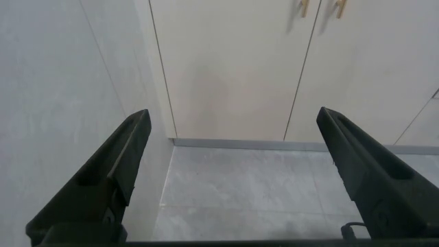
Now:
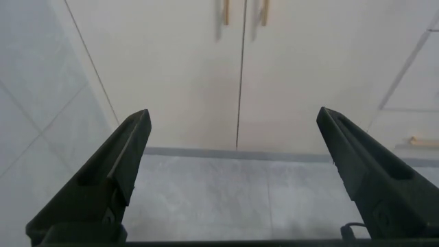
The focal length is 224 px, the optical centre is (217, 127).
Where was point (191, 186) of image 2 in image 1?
[239, 176]
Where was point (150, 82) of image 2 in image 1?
[214, 73]
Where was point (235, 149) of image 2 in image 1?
[282, 140]
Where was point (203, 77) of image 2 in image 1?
[267, 68]
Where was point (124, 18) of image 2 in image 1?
[203, 9]
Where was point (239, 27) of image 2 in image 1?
[311, 20]
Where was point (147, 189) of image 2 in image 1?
[196, 179]
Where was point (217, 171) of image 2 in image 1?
[261, 161]
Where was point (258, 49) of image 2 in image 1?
[326, 41]
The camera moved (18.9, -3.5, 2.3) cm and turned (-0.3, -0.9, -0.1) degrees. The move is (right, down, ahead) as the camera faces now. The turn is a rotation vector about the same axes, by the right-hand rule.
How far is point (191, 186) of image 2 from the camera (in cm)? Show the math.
Match in image 1: (239, 176)
Lens distortion: small
Without the rotation = (239, 176) rotated by (0.3, 0.9, 0.1) degrees = (242, 175)
Disparity in x = 242 − 191 = 51 px
Pixels from centre = 242 − 217 = 25 px
Depth = (focal length × move right − pixels from centre × move ahead) ÷ disparity = (224 × 18.9 − 25 × 2.3) ÷ 51 = (4233.6 − 57.5) ÷ 51 = 4176.1 ÷ 51 = 81.9 cm
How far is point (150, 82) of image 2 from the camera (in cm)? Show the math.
Match in image 1: (214, 73)
Lens distortion: small
Without the rotation = (214, 73) rotated by (0.3, 0.9, 0.1) degrees = (218, 72)
Disparity in x = 218 − 150 = 68 px
Pixels from centre = 218 − 217 = 1 px
Depth = (focal length × move right − pixels from centre × move ahead) ÷ disparity = (224 × 18.9 − 1 × 2.3) ÷ 68 = (4233.6 − 2.3) ÷ 68 = 4231.3 ÷ 68 = 62.2 cm
